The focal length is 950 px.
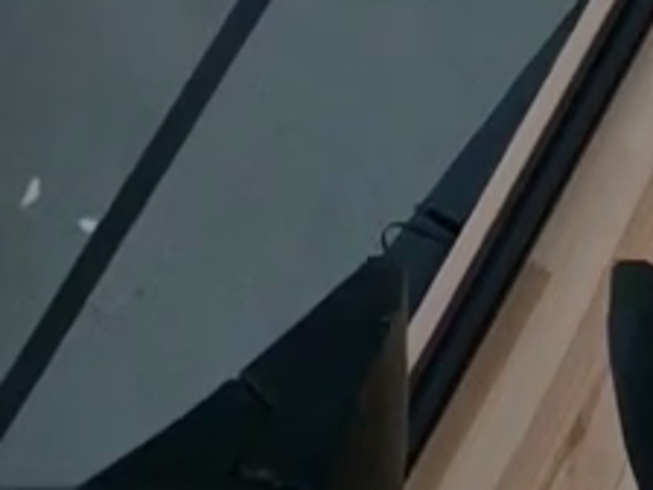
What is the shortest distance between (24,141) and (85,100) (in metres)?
0.155

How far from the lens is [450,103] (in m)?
1.524

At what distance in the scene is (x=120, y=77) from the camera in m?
1.882

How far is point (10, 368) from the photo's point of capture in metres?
1.779

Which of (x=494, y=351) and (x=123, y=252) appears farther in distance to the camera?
(x=123, y=252)

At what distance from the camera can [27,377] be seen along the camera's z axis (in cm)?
175.4

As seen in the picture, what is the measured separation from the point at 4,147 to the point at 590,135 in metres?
1.667

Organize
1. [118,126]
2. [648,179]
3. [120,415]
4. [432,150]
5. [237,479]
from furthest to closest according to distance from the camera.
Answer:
[118,126], [120,415], [432,150], [648,179], [237,479]

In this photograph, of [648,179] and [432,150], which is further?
[432,150]

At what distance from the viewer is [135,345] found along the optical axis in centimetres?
167.1

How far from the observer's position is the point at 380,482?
8.7cm

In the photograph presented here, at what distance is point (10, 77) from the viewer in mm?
2023

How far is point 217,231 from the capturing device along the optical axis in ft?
5.451

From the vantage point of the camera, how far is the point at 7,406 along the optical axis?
1.754 m

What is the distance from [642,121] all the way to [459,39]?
1.097 m

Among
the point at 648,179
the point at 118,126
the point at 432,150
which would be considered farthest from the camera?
the point at 118,126

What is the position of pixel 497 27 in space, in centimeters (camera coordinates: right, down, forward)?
(28.3, -36.0, 152.3)

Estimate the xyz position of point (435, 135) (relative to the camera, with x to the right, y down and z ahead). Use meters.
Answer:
(0.179, -0.179, 1.517)

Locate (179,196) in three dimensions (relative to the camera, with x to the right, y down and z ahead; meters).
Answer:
(-0.259, -0.090, 1.724)

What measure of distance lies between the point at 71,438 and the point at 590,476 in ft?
4.453

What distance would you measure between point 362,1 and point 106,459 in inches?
35.09

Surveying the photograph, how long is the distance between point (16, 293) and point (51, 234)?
12.3 cm

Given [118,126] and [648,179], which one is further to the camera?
[118,126]
